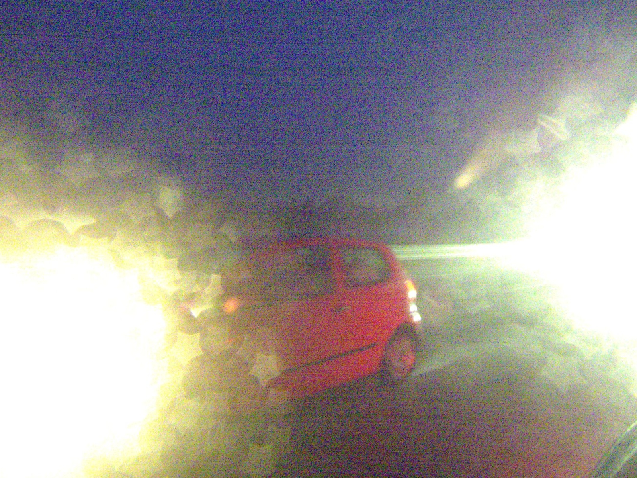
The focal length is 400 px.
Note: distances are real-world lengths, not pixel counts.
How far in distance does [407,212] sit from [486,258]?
84.8 ft

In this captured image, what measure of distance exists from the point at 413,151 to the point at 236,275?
2.22m

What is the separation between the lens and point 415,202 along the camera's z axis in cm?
136

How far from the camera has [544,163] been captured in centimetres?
246

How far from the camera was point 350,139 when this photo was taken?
2138mm

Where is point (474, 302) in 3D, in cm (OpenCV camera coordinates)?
(357, 139, 908)

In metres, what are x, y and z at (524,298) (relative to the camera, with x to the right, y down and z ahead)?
(4.95, 1.38, 9.52)

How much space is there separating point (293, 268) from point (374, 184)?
1.01m

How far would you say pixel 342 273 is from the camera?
396 cm

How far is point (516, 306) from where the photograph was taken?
28.0ft

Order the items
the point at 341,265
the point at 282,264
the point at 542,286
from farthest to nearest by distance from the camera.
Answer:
the point at 542,286 → the point at 341,265 → the point at 282,264

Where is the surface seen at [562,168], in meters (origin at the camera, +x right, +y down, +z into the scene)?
(1.63, -0.45, 2.62)

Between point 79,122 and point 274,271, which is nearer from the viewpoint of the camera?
point 274,271

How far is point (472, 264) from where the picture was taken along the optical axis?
2115 cm

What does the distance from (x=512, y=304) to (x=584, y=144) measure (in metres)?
7.31

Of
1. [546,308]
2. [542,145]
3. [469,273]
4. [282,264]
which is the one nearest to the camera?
[542,145]

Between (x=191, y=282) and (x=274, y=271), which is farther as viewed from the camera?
(x=191, y=282)

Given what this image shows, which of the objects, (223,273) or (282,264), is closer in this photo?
(282,264)

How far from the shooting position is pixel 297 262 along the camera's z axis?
10.9 feet

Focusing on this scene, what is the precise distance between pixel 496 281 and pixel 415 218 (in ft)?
44.3

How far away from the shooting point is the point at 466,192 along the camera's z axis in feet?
3.32

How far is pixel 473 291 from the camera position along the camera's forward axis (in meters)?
10.7

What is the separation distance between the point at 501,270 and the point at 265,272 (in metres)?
16.8
